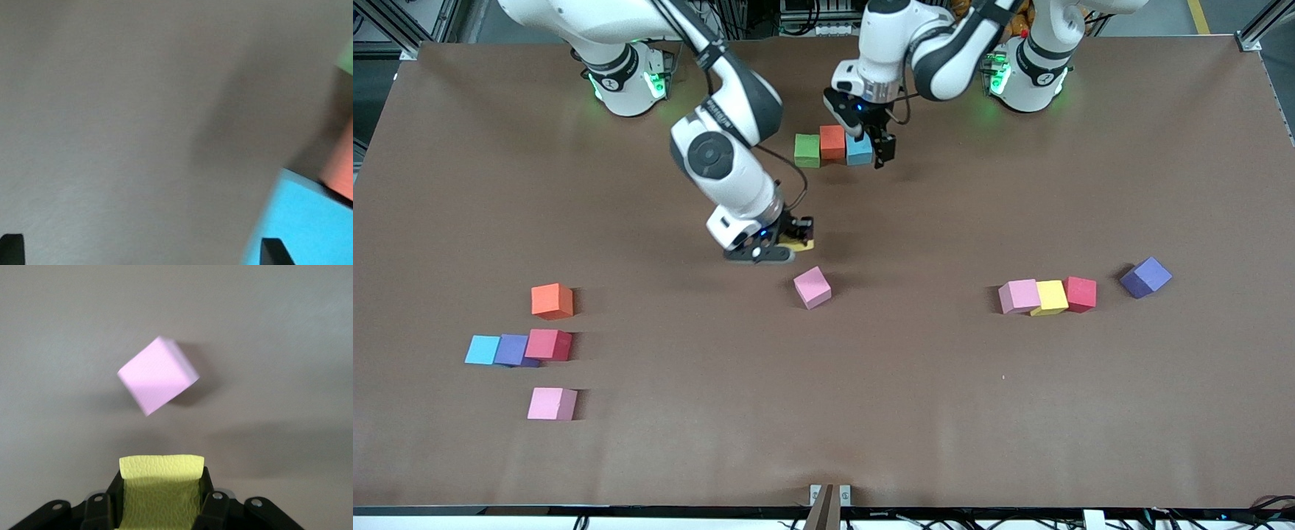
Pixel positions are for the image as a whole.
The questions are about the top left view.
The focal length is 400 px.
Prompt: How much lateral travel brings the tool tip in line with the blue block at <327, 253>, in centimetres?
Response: Should be 8.7 centimetres right.

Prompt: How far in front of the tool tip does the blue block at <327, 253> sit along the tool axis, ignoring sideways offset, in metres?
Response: 0.026 metres from the fingertips.

